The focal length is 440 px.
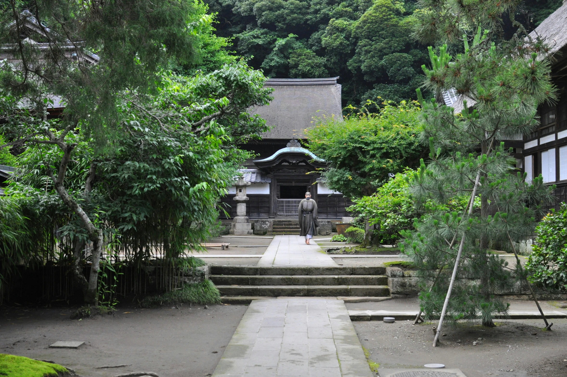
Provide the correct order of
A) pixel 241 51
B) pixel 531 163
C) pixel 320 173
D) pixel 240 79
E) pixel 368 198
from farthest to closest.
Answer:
pixel 241 51 → pixel 320 173 → pixel 531 163 → pixel 368 198 → pixel 240 79

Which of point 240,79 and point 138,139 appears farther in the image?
point 240,79

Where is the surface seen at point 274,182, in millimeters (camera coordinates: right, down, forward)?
(-467, -305, 23734)

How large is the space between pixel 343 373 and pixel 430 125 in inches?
127

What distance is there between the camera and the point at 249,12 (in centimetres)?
3366

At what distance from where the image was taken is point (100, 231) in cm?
638

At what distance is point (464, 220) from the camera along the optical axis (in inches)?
199

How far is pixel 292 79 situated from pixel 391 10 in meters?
8.94

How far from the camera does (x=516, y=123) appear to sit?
17.3ft

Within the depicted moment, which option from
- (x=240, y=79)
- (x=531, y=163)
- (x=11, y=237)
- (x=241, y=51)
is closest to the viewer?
(x=11, y=237)

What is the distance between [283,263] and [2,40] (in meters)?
6.15

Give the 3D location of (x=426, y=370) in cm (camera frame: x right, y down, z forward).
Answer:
(133, 169, 411)

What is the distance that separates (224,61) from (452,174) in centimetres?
2303

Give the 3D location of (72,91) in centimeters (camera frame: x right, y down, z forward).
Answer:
(-212, -97, 443)

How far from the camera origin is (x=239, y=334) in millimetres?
5152

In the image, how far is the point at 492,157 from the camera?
5141 mm

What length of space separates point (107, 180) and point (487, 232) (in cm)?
560

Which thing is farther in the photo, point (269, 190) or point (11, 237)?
point (269, 190)

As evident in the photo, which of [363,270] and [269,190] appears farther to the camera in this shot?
[269,190]

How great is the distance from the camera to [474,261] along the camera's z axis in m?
5.20

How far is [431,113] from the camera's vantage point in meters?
5.54

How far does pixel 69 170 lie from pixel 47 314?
2327mm

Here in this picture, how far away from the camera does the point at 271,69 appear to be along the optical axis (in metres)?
33.5
